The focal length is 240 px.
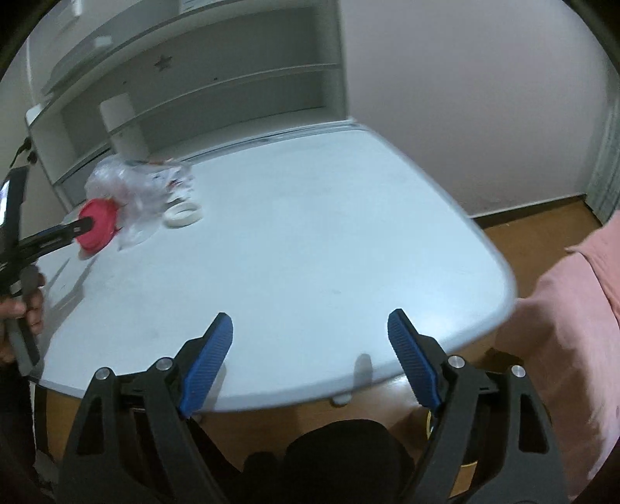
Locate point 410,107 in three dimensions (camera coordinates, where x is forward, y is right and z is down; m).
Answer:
(0.602, 0.311, -0.461)

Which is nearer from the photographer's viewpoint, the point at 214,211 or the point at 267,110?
the point at 214,211

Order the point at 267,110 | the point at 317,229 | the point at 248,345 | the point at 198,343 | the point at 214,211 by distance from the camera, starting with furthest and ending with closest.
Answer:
the point at 267,110, the point at 214,211, the point at 317,229, the point at 248,345, the point at 198,343

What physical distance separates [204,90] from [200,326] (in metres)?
0.407

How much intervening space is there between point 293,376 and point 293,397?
1.4 centimetres

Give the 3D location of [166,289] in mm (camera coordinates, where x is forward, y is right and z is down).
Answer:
(182, -130, 32)

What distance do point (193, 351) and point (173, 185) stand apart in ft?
0.824

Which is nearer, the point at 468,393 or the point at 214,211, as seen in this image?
the point at 468,393

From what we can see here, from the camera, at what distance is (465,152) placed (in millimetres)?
745

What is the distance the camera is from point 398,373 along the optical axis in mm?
125

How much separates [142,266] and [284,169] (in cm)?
21.1

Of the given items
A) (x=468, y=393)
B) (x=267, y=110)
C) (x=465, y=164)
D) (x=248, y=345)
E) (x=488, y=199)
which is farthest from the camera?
(x=488, y=199)

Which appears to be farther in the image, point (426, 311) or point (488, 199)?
point (488, 199)

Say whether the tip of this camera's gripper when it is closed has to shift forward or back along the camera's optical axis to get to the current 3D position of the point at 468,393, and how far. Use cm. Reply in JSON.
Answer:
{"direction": "back", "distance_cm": 7.6}

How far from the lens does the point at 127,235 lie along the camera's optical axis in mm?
248

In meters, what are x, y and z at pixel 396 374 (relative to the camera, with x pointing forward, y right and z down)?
(0.125, 0.051, 0.073)

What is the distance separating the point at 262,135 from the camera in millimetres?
408

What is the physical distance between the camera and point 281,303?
16.5 centimetres

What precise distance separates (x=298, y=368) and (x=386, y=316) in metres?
0.066

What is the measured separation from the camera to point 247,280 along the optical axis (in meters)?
0.183

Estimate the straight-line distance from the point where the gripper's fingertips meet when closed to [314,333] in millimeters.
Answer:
24

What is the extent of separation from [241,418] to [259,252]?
29.24 inches

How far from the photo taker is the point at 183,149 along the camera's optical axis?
0.443 m

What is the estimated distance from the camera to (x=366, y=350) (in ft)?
0.446

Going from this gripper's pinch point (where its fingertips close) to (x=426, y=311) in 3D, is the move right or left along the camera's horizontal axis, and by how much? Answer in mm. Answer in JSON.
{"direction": "right", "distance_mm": 78}

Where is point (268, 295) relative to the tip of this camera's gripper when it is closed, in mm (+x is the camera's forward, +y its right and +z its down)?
(42, -33, -6)

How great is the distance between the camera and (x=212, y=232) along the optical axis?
0.747 feet
